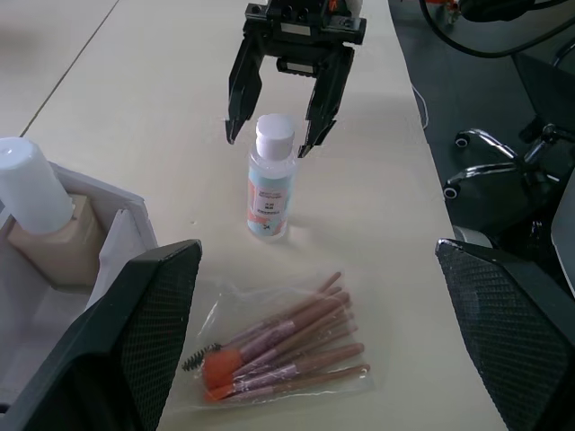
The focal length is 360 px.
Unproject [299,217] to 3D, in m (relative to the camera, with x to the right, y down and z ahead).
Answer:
(0.010, 0.002, 0.290)

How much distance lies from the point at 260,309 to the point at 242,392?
54mm

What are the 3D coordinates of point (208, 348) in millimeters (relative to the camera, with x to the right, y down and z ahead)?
(-47, 81, 214)

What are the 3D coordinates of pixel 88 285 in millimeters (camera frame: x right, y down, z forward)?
(-119, 42, 211)

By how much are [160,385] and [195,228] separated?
21.0cm

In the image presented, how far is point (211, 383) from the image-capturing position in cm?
20.2

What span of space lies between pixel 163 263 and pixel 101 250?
129mm

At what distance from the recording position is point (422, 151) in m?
0.35

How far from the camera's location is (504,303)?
72 mm

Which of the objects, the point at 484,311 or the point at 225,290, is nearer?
the point at 484,311

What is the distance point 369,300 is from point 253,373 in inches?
3.74

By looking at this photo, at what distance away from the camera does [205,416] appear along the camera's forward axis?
0.660 ft

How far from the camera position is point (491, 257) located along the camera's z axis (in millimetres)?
76

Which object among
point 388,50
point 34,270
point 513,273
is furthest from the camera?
point 388,50

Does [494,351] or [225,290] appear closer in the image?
[494,351]

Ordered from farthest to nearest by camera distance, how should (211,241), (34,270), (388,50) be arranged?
(388,50)
(211,241)
(34,270)

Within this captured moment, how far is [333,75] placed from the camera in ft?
0.72

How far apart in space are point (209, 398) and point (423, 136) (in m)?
0.31

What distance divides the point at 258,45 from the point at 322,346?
19.9cm

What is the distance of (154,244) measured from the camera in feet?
0.77

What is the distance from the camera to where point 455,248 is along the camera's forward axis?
0.09 m

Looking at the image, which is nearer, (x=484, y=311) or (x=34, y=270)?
(x=484, y=311)

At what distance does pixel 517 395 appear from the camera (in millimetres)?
68
